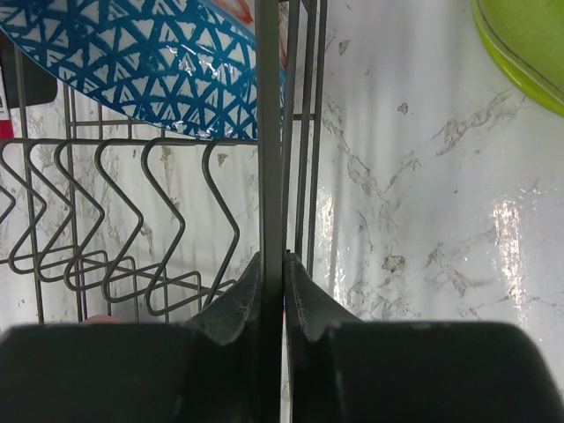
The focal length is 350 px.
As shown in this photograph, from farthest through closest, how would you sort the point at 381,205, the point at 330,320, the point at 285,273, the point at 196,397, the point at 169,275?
the point at 169,275, the point at 381,205, the point at 285,273, the point at 330,320, the point at 196,397

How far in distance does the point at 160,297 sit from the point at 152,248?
0.041 metres

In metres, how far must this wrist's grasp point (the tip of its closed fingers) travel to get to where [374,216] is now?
0.071

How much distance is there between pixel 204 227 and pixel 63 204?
0.172 meters

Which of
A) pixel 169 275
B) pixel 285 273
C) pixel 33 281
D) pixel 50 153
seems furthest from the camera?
pixel 33 281

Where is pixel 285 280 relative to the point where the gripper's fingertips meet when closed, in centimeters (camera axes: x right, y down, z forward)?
(0.3, 0.1, -4.0)

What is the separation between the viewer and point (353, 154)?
0.192 m

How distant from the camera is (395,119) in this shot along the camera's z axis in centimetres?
17.9

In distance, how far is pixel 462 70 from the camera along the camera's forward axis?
16.3 centimetres

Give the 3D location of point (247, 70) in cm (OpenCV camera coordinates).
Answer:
(-1.6, -6.9, 16.8)

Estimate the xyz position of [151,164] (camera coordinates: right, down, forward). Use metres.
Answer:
(-0.099, -0.037, 0.264)

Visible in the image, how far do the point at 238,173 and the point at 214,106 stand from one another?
0.205 feet

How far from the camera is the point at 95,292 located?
318mm

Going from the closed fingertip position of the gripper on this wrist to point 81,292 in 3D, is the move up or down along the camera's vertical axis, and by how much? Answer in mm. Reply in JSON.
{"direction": "down", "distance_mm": 56}

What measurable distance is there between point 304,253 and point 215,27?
0.431 feet

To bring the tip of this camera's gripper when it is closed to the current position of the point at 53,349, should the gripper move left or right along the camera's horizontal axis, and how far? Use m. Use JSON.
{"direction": "left", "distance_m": 0.020}

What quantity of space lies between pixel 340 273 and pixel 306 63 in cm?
12.3

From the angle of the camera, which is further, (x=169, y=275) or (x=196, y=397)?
(x=169, y=275)

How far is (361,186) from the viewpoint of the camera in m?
0.192

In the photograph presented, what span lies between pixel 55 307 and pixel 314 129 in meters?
0.331

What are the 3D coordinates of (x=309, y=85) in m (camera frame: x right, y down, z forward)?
(0.017, -0.072, 0.194)

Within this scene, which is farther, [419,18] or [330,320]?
[419,18]

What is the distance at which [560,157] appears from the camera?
0.150m

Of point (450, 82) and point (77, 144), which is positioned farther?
point (77, 144)

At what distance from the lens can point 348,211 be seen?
197 mm

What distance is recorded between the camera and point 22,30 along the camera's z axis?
13.5 cm

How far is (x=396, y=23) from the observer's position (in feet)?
0.568
